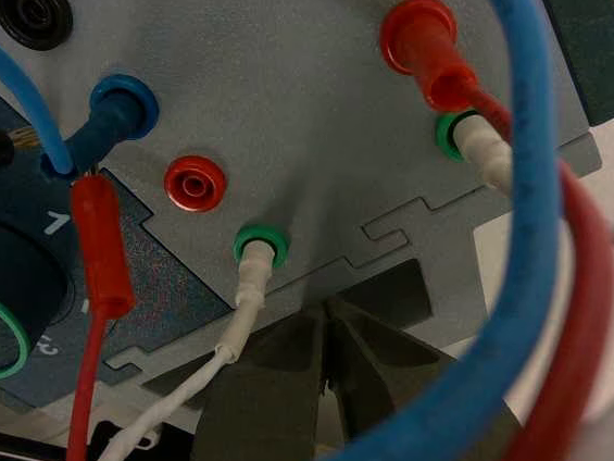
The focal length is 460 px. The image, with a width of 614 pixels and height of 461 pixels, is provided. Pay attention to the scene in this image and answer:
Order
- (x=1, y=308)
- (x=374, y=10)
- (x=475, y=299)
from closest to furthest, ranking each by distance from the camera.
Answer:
1. (x=374, y=10)
2. (x=1, y=308)
3. (x=475, y=299)

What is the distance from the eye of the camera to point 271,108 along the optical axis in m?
0.098

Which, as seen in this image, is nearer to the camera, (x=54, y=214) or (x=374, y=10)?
(x=374, y=10)

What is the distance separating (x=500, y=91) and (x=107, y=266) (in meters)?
0.083

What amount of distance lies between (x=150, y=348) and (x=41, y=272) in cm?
4.2

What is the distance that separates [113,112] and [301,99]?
1.48 inches

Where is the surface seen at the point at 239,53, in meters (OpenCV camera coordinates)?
(-0.013, -0.035, 0.091)

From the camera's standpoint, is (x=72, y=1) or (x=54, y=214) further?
(x=54, y=214)

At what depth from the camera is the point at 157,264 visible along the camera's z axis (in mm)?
125

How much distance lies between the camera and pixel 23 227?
119mm

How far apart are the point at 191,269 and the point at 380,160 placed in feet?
0.193

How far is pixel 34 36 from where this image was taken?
0.088 metres

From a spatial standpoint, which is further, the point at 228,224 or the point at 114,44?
the point at 228,224

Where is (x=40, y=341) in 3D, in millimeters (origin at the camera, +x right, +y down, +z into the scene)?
(-87, 36, 147)

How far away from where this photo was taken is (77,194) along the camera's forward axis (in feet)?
0.287

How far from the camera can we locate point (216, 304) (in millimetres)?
134

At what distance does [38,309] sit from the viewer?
119mm

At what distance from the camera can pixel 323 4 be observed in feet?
0.279

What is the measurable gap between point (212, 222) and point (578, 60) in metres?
0.086

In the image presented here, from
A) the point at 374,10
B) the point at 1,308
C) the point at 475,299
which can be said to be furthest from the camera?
the point at 475,299

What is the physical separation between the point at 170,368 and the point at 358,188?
9.1 centimetres

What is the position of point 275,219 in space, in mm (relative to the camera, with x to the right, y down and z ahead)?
(-8, -3, 115)

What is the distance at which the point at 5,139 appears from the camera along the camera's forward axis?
0.083 meters
